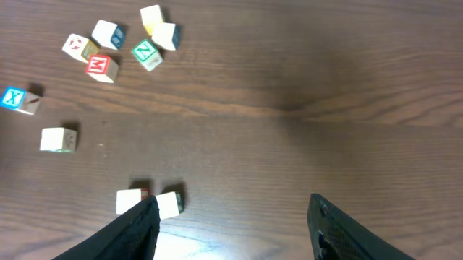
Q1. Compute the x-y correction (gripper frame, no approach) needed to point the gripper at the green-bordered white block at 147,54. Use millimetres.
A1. 125 mm to the left, 27 mm up

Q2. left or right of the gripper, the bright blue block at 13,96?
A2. Left

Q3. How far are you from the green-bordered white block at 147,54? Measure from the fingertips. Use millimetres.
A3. Roughly 319 mm

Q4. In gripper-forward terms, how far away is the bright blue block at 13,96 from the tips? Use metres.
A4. Roughly 0.255 m

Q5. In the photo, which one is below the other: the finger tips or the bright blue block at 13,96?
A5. The finger tips

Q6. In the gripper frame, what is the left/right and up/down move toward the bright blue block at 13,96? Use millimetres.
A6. 318 mm to the left, 27 mm down

